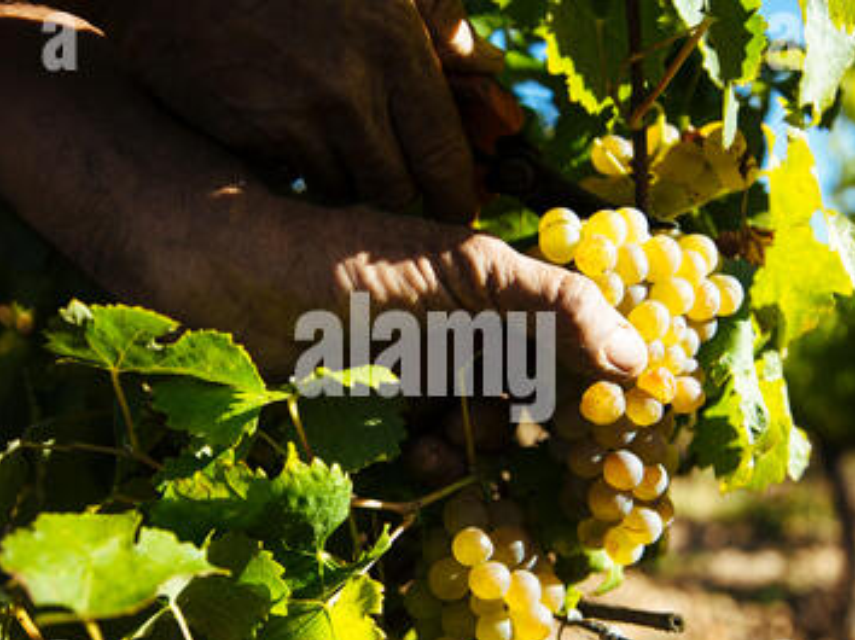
Input: Which of the two, the green vine leaf at pixel column 100, row 563 or the bunch of white grapes at pixel column 660, row 392, is further from the camera? Answer in a sentence.
Output: Given the green vine leaf at pixel column 100, row 563 and the bunch of white grapes at pixel column 660, row 392, the farther one from the lens is the bunch of white grapes.
Input: What depth would a depth sensor at the camera report for the spot at column 834, row 6, in m? Answer in a sentence.
Output: The distance between the lens and the spot at column 834, row 6 is 0.644 m.
Input: is the spot at column 720, row 44 closer than 1 m to the camera
Return a boolean.
Output: true
Input: What's the length of the vector from the bunch of white grapes at pixel column 660, row 392 to the green vine leaf at pixel column 100, row 563, in m? Answer in a sentence.
Output: Between the bunch of white grapes at pixel column 660, row 392 and the green vine leaf at pixel column 100, row 563, the distance is 0.286 m.
Input: In this picture, how far from the camera is the spot at column 228, row 370, in m? Answer in a sentence.
Output: Looking through the camera, the spot at column 228, row 370 is about 0.593 m away.
